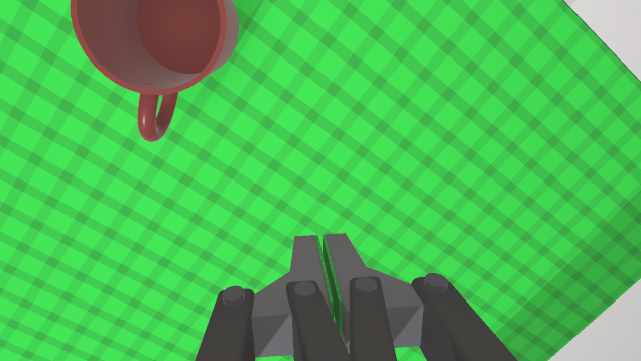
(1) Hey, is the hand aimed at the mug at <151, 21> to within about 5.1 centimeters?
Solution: No
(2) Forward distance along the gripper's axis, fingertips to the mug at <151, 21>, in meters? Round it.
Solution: Approx. 0.18 meters.
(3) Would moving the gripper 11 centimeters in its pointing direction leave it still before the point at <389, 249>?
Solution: Yes
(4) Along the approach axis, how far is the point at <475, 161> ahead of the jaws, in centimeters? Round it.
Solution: Close to 19 centimeters.
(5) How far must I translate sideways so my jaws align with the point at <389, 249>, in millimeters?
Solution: 89 millimeters right or so.
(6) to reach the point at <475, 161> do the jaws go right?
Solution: Yes
